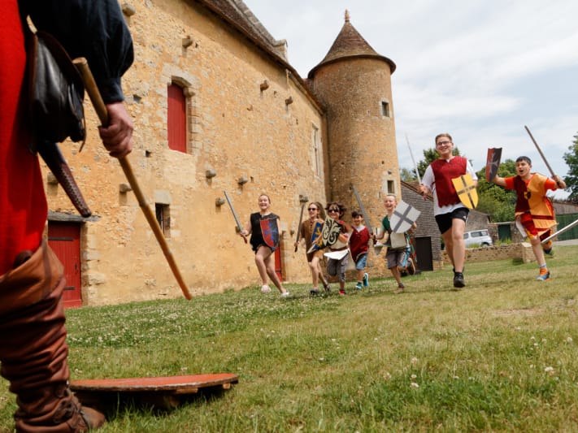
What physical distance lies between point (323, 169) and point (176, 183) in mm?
12261

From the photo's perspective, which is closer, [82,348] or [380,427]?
[380,427]

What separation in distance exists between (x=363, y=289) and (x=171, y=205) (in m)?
5.94

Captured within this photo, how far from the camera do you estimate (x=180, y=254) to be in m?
12.5

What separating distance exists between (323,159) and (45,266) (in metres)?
22.7

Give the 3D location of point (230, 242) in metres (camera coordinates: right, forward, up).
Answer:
(-1.85, 14.60, -0.82)

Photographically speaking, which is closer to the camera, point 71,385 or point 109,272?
point 71,385

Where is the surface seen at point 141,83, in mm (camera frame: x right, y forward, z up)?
(-3777, 11846, 3409)

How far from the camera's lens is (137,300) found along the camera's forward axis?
11068 millimetres

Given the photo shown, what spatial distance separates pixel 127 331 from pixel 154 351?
1.31 metres

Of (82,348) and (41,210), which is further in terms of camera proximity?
(82,348)

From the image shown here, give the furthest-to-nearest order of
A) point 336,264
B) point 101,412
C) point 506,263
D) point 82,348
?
point 506,263 → point 336,264 → point 82,348 → point 101,412

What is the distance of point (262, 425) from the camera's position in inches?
68.0

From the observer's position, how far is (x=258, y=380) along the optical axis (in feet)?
8.04

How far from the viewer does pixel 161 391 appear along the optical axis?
1918mm

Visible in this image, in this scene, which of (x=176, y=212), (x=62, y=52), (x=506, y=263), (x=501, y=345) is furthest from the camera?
(x=506, y=263)

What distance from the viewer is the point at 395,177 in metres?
24.2

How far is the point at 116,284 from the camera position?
10.7 meters

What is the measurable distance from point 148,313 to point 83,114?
5.70 metres

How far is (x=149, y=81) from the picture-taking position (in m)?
12.1

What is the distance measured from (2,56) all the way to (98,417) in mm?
1321

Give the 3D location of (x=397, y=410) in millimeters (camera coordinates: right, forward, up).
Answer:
(424, 1794, -762)

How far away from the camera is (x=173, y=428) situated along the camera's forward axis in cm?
176
